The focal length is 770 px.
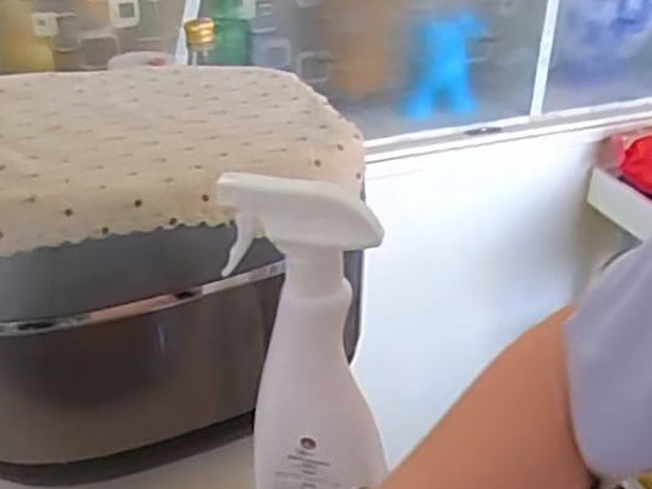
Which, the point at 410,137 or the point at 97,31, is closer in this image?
the point at 97,31

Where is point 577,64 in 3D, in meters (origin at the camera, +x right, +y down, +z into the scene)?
(0.361, -0.261, 1.171)

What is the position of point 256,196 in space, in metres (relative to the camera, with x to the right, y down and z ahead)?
(-0.038, -0.026, 0.414)

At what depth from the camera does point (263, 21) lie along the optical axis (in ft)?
3.086

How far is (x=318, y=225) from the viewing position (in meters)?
0.409

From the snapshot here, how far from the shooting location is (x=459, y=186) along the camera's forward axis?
114.7 cm

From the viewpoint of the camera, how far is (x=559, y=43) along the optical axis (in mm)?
1143

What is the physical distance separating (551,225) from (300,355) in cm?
87.9

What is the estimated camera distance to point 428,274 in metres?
1.215

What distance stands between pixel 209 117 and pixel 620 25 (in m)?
0.816

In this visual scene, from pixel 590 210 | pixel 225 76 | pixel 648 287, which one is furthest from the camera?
pixel 590 210

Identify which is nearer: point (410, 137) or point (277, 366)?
point (277, 366)

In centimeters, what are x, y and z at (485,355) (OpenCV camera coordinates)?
(26.0, 18.4, 130.7)

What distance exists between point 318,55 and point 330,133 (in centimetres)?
48.2

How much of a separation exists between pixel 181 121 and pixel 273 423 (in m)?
0.225

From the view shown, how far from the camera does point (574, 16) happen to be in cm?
114.5

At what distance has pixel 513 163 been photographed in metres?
1.164

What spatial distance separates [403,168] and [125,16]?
0.430 metres

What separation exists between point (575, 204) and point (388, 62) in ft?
1.310

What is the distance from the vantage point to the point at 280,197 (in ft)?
1.349

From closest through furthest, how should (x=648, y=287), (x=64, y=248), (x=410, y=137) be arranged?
1. (x=648, y=287)
2. (x=64, y=248)
3. (x=410, y=137)

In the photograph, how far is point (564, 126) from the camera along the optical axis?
1178 mm
